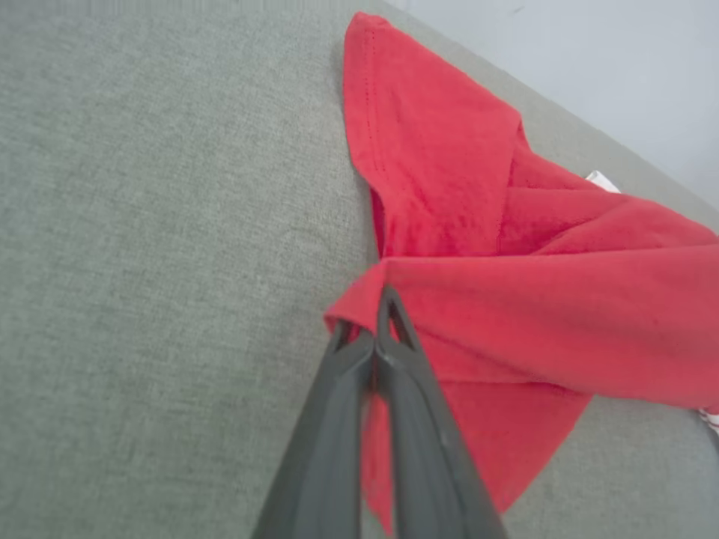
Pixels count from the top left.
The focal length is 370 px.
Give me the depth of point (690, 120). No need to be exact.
554 millimetres
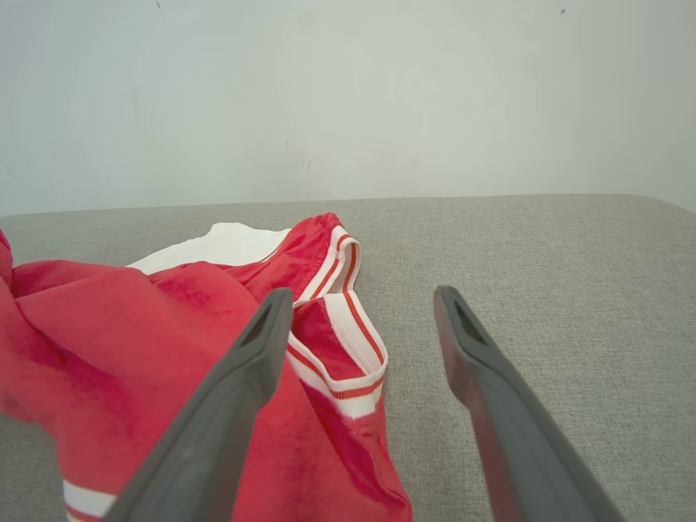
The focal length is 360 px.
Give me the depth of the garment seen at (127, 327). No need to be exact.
175 millimetres
